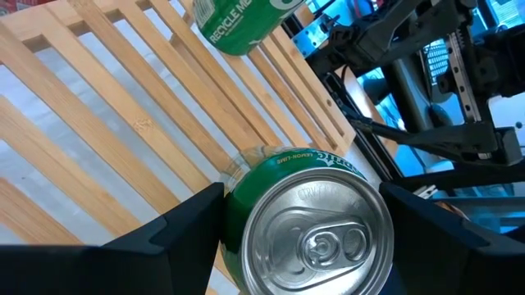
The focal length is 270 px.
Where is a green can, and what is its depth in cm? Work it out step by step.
Location: (307, 242)
Edges: (224, 220), (391, 223)
Span in pixels = sqrt((391 - 224)^2 + (223 - 220)^2) = 167 px
Actual span: about 5.5 cm
Distance from the camera = focal length * actual span / span in pixels = 270 * 5.5 / 167 = 8.9 cm
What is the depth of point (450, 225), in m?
0.07
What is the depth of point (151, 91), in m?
0.19
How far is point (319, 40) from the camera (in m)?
0.59
